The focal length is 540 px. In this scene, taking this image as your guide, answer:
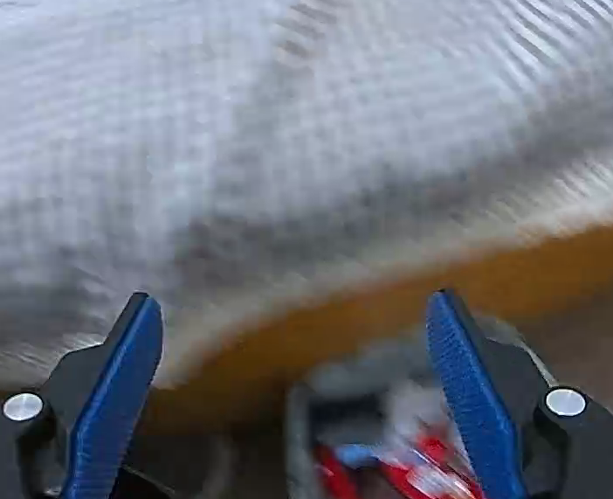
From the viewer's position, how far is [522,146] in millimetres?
261

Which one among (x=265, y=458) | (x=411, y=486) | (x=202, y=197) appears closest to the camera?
(x=202, y=197)

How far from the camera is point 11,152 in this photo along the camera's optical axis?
251 mm

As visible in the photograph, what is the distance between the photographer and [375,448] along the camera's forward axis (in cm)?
41.8

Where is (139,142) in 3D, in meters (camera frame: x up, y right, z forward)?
(0.051, -0.082, 0.251)

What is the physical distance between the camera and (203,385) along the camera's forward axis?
0.404 m

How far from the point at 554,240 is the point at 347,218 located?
0.653 ft

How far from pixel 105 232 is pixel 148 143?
48mm

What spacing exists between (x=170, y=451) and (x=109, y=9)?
0.459 m

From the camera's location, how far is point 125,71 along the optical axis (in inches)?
10.95

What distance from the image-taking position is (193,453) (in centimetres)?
56.1

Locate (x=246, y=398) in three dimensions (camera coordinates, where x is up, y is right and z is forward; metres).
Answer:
(-0.132, -0.051, 0.460)

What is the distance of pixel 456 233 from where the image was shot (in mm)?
290

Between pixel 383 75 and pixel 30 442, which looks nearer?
pixel 30 442

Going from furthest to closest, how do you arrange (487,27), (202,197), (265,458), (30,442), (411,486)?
(265,458) → (411,486) → (487,27) → (202,197) → (30,442)

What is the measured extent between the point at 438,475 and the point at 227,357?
7.87 inches

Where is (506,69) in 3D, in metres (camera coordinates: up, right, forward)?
(0.094, 0.109, 0.263)

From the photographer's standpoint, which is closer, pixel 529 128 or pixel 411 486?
pixel 529 128

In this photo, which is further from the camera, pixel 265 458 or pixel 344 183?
pixel 265 458

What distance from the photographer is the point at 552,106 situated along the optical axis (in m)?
0.257

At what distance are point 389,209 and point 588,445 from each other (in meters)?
0.204

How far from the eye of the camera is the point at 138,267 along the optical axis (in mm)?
248

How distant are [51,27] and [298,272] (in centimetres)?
22.9
